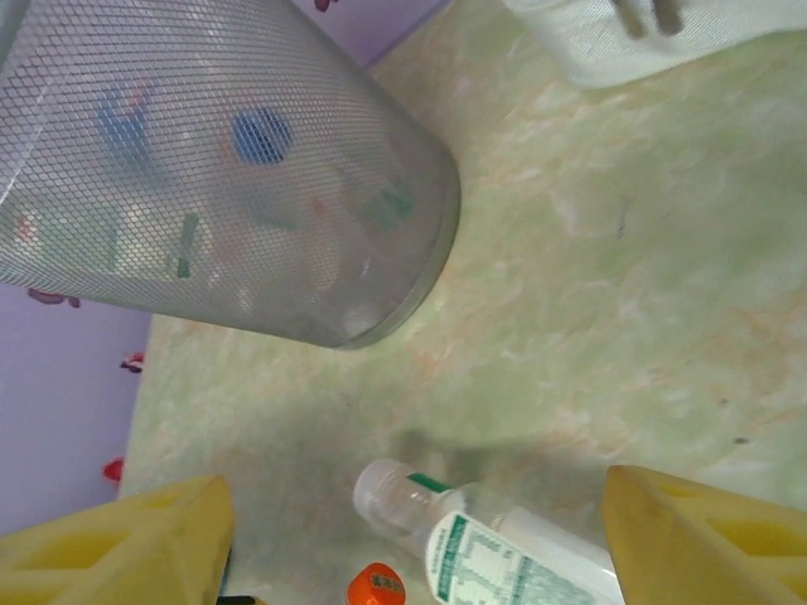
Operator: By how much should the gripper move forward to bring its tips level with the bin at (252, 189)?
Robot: about 202 mm
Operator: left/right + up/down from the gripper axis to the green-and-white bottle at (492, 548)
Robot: 36 mm to the right, 119 mm down
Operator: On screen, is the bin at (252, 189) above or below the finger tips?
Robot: above
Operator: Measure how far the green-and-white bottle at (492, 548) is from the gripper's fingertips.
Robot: about 149 mm
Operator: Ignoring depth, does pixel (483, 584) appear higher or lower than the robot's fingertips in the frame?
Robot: lower
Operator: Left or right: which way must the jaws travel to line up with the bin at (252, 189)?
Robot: left
